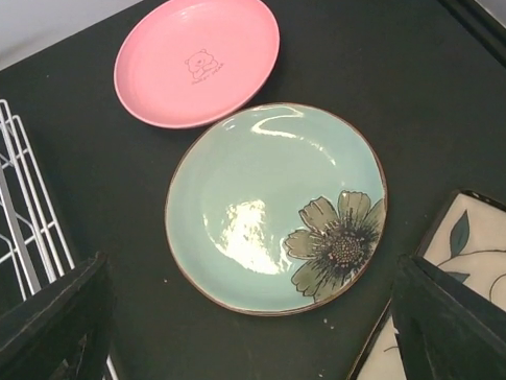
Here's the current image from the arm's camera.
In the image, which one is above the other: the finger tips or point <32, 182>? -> point <32, 182>
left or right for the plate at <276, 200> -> right
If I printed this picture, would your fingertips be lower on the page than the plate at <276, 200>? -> yes
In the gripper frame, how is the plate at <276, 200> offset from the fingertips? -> right by 2.6 cm, down by 14.7 cm and forward by 24.3 cm
